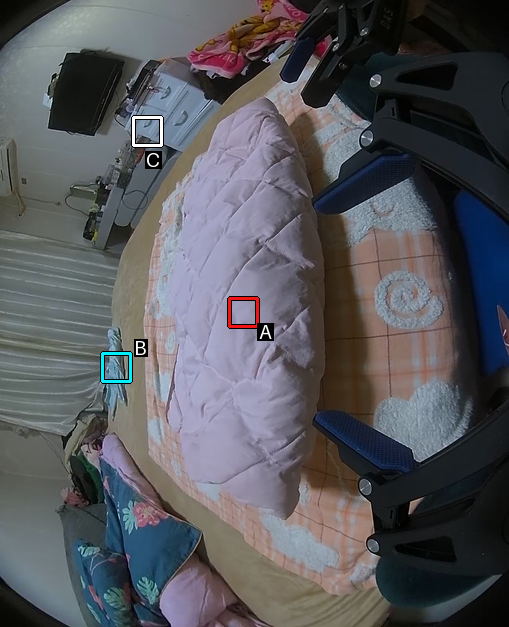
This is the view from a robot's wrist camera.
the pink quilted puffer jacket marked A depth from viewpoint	22.4 cm
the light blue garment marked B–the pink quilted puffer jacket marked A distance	115.9 cm
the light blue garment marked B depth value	110.8 cm
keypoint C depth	122.5 cm
